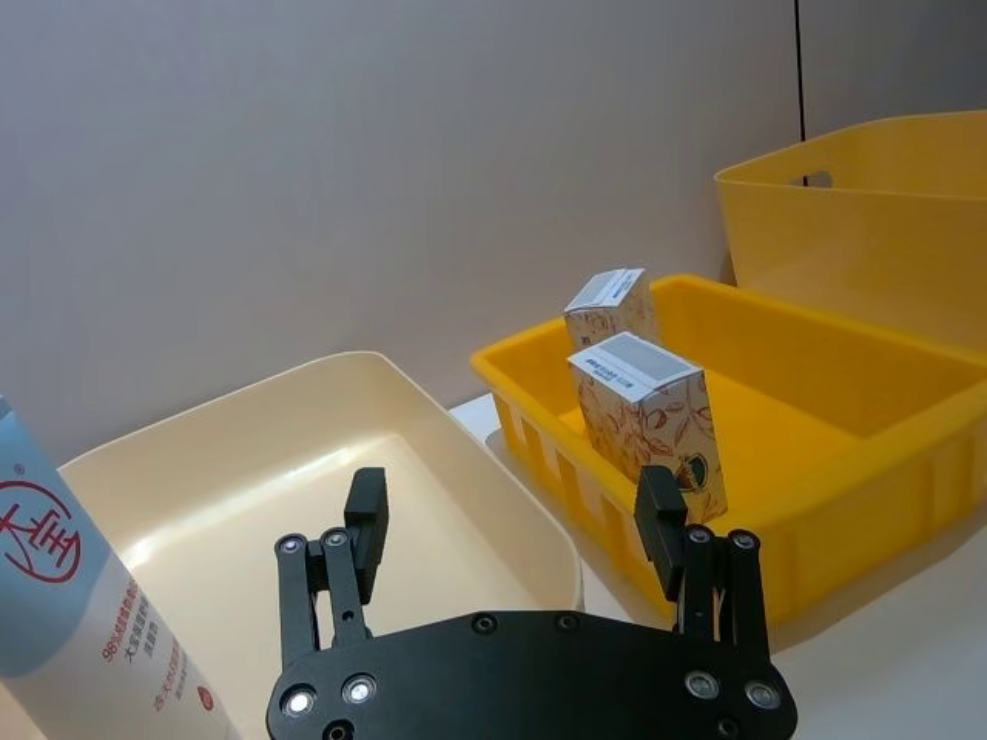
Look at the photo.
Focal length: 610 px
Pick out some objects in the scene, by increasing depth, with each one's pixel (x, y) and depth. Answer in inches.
patterned cardboard box: [642, 403], 9.7 in
shallow yellow plastic bin: [845, 446], 13.2 in
patterned cardboard box: [613, 302], 13.6 in
shallow yellow plastic bin: [884, 222], 14.3 in
cream plastic tray: [196, 501], 17.4 in

